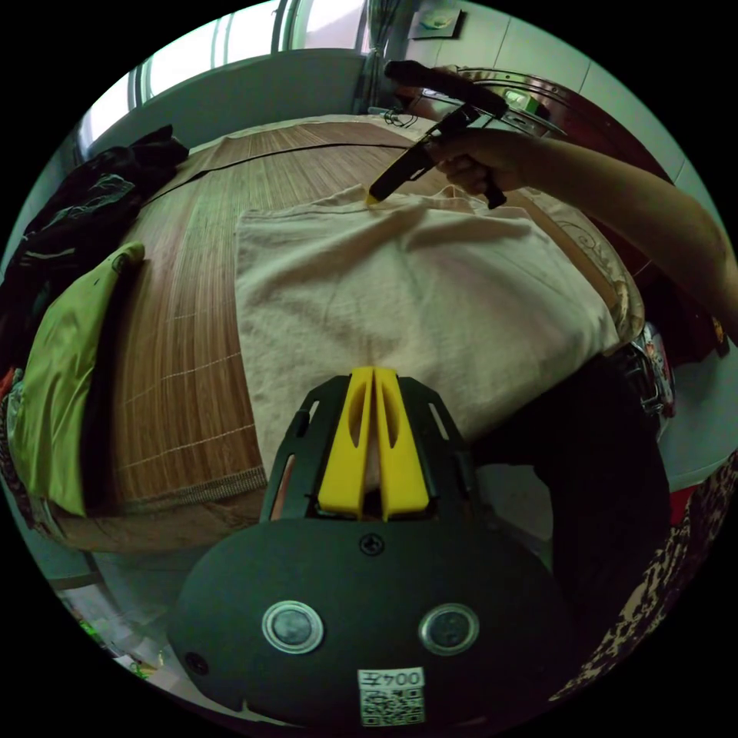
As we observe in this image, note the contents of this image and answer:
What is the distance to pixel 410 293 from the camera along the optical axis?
264 mm

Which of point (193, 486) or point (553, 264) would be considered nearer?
point (193, 486)

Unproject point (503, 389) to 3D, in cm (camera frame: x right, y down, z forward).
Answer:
(15.2, 1.3, 22.9)

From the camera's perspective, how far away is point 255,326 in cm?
22.6

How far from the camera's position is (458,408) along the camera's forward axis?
0.710 ft

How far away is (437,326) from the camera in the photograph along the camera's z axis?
24.8cm

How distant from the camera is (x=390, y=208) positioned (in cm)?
34.4

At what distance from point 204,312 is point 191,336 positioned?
38mm

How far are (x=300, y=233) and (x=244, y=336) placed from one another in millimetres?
197

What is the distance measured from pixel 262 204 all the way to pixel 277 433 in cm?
47.4

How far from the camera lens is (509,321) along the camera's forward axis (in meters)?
0.266

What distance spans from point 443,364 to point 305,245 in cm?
25.9

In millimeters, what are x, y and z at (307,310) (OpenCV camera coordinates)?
(-76, -79, 239)

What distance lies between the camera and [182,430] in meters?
0.181

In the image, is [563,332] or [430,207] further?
[430,207]

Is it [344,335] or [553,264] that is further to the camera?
[553,264]

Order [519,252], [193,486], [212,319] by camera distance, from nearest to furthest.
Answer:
1. [193,486]
2. [212,319]
3. [519,252]

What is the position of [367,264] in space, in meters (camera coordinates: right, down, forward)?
(-0.008, -0.157, 0.276)

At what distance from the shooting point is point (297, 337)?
0.742ft

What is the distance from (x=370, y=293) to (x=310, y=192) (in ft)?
1.166

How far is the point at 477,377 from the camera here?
230 mm

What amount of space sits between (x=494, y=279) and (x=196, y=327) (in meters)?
0.444

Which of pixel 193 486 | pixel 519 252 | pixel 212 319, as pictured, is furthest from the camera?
pixel 519 252
